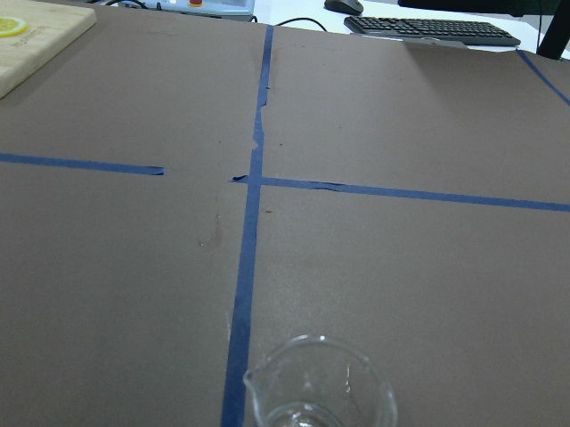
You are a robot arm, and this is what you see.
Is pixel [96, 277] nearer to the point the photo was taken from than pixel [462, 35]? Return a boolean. true
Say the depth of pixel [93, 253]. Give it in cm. 25.4 cm
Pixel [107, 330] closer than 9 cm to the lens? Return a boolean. false
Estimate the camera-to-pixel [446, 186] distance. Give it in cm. 35.8 cm
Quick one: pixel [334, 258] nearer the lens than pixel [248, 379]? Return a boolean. false
